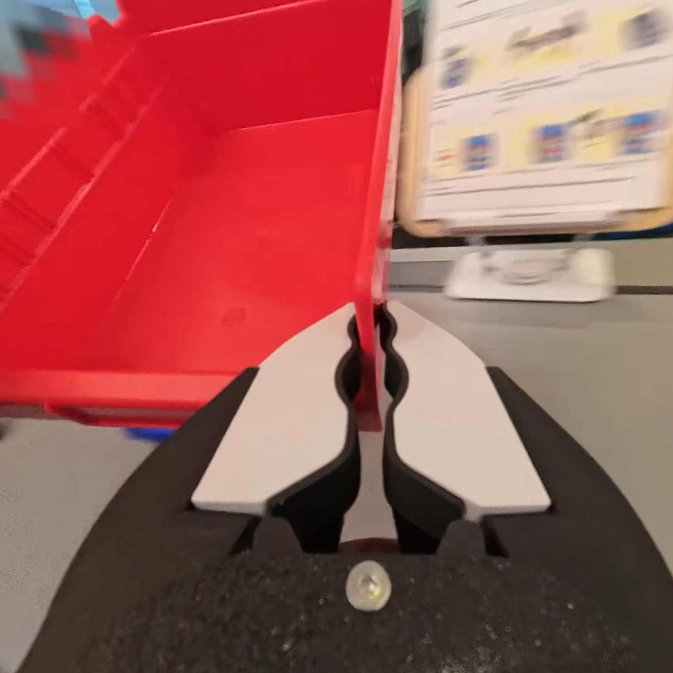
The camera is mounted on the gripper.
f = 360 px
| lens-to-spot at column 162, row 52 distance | 0.292 metres |
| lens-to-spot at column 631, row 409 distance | 0.324 metres |
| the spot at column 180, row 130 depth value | 0.315 metres |
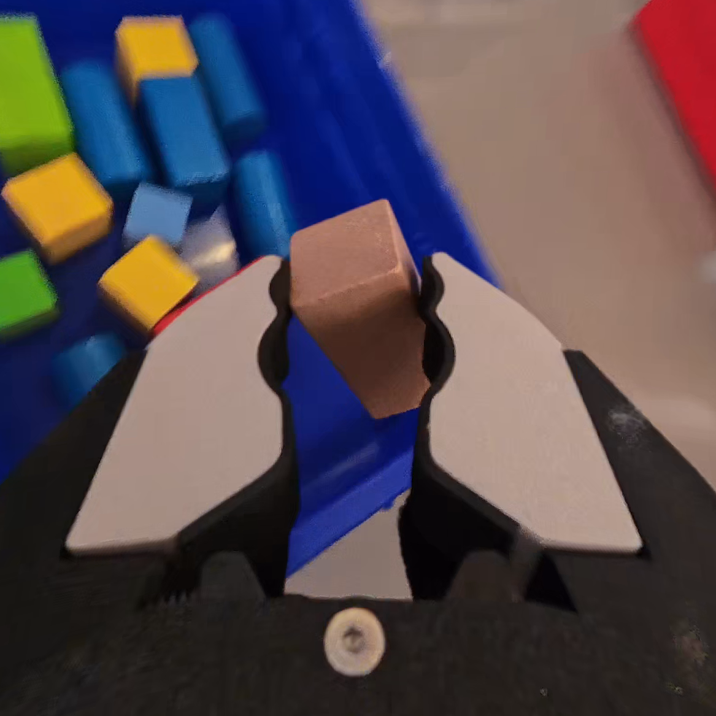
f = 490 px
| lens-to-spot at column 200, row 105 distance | 0.242 metres |
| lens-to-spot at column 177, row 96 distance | 0.238 metres |
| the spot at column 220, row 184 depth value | 0.250 metres |
